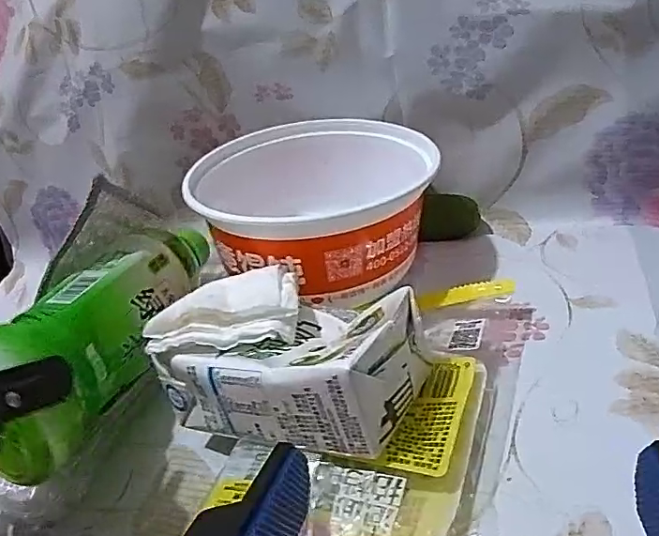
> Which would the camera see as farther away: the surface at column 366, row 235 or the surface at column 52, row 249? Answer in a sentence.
Of the pair the surface at column 366, row 235 and the surface at column 52, row 249, the one farther out is the surface at column 52, row 249.
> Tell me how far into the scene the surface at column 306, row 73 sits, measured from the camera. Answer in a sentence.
The camera sees the surface at column 306, row 73 at a depth of 14.7 inches.
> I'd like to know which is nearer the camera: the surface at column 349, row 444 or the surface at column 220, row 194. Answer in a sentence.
Of the surface at column 220, row 194 and the surface at column 349, row 444, the one nearer the lens is the surface at column 349, row 444.
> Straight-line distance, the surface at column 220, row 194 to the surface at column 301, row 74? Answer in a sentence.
The surface at column 220, row 194 and the surface at column 301, row 74 sit about 3.9 inches from each other.
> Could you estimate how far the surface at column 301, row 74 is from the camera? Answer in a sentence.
In camera coordinates, the surface at column 301, row 74 has a depth of 14.7 inches.
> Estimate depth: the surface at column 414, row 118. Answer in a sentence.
Looking through the camera, the surface at column 414, row 118 is about 14.4 inches away.
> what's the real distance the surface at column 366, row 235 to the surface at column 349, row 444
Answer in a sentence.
The real-world distance between the surface at column 366, row 235 and the surface at column 349, row 444 is approximately 4.6 inches.
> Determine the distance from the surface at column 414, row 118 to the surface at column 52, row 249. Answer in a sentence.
The surface at column 52, row 249 lies at a distance from the surface at column 414, row 118 of about 14.9 inches.
